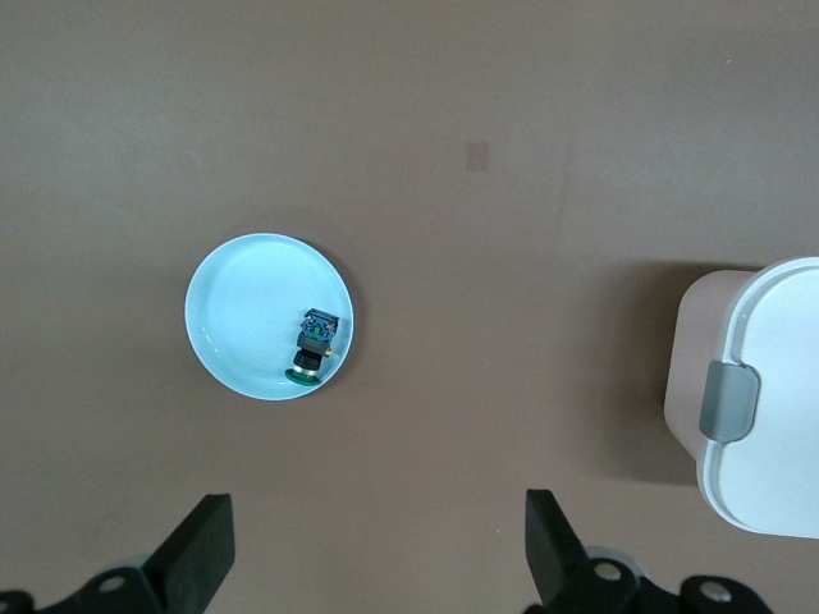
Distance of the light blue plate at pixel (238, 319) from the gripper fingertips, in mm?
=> 430
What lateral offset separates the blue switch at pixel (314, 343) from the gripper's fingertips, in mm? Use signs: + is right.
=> -95
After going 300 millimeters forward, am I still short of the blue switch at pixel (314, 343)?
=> yes
